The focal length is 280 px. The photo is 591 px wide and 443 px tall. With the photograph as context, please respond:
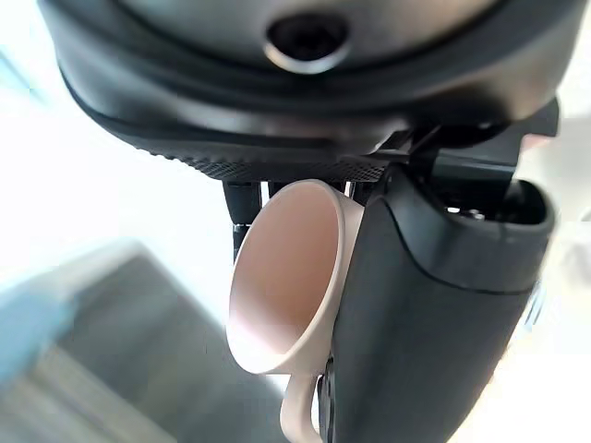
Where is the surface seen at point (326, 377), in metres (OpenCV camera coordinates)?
(0.006, 0.046, 0.088)

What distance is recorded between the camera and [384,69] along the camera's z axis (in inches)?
1.78

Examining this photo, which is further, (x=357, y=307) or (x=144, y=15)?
(x=357, y=307)

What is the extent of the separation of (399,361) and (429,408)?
17 mm

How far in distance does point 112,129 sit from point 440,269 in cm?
7.4

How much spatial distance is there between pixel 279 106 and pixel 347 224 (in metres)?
0.05

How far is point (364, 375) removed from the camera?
0.07m

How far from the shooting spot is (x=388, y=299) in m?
0.06

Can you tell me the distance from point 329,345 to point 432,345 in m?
0.03

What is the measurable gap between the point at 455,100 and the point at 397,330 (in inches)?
1.83

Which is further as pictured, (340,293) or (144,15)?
(340,293)

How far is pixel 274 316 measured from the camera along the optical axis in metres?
0.13

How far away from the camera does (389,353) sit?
0.07 metres

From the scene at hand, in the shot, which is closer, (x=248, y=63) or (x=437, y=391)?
(x=248, y=63)

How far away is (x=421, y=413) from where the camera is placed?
0.07 metres

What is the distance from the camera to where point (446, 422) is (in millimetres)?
72

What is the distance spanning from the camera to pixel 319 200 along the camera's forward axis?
11.2cm

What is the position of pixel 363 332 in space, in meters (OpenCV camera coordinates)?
(0.013, 0.024, 0.067)

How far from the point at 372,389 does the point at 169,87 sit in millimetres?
80

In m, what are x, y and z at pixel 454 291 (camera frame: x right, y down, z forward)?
(0.028, 0.011, 0.054)

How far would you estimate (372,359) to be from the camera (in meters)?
0.07
